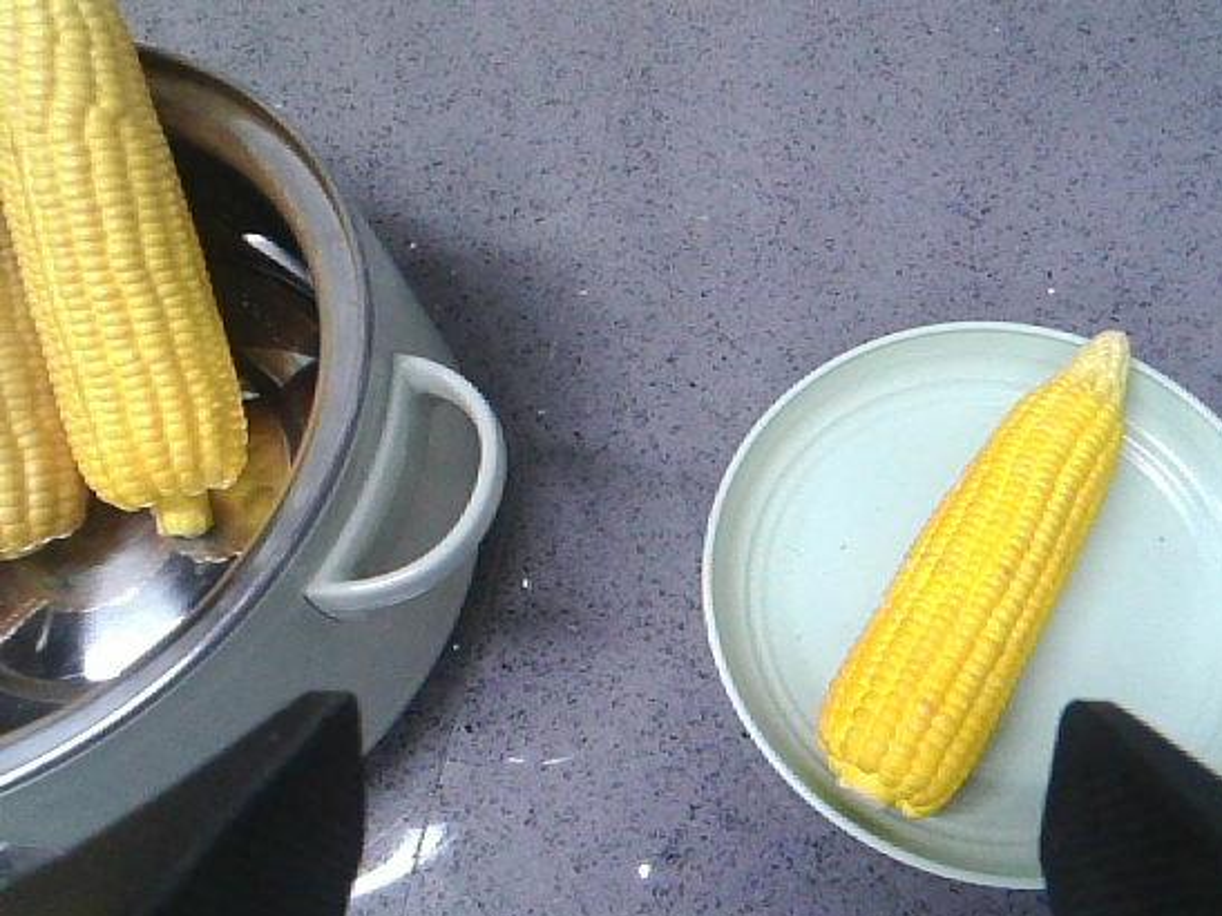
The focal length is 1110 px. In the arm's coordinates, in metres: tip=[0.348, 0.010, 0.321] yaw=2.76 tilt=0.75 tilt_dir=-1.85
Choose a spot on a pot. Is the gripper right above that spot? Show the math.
Pot: pixel (336, 590)
Where the gripper would land: (775, 886)
Offset right in the picture ≈ -0.107 m
Offset up in the picture ≈ 0.066 m
Picture right, in the arm's axes = (cos(yaw), sin(yaw)) = (cos(2.76), sin(2.76)) = (-0.928, 0.372)
Picture up, in the arm's axes = (-sin(yaw), cos(yaw)) = (-0.372, -0.928)
Move = offset right × picture right + offset up × picture up = -0.107 × (-0.928, 0.372) + 0.066 × (-0.372, -0.928) = (0.075, -0.101) m
Target = tip + move = (0.348, 0.010) + (0.075, -0.101) = (0.423, -0.091) m
Distance to move = √(0.075² + (-0.101)²) = 0.126 m
Lined up (within 0.02 m)? 0.126 ≥ 0.02, so no
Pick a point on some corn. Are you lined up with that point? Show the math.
Corn: pixel (921, 691)
Where the gripper would land: (775, 886)
Offset right in the picture ≈ 0.046 m
Offset up in the picture ≈ 0.054 m
Picture right, in the arm's axes = (cos(yaw), sin(yaw)) = (cos(2.76), sin(2.76)) = (-0.928, 0.372)
Picture up, in the arm's axes = (-sin(yaw), cos(yaw)) = (-0.372, -0.928)
Move = offset right × picture right + offset up × picture up = 0.046 × (-0.928, 0.372) + 0.054 × (-0.372, -0.928) = (-0.063, -0.033) m
Target = tip + move = (0.348, 0.010) + (-0.063, -0.033) = (0.285, -0.023) m
Distance to move = √((-0.063)² + (-0.033)²) = 0.071 m
Lined up (within 0.02 m)? 0.071 ≥ 0.02, so no
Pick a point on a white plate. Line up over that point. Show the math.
White plate: pixel (1178, 624)
Where the gripper would land: (775, 886)
Offset right in the picture ≈ 0.140 m
Offset up in the picture ≈ 0.086 m
Picture right, in the arm's axes = (cos(yaw), sin(yaw)) = (cos(2.76), sin(2.76)) = (-0.928, 0.372)
Picture up, in the arm's axes = (-sin(yaw), cos(yaw)) = (-0.372, -0.928)
Move = offset right × picture right + offset up × picture up = 0.140 × (-0.928, 0.372) + 0.086 × (-0.372, -0.928) = (-0.162, -0.028) m
Target = tip + move = (0.348, 0.010) + (-0.162, -0.028) = (0.186, -0.018) m
Distance to move = √((-0.162)² + (-0.028)²) = 0.164 m
Lined up before moving (within 0.02 m)? 0.164 ≥ 0.02, so no
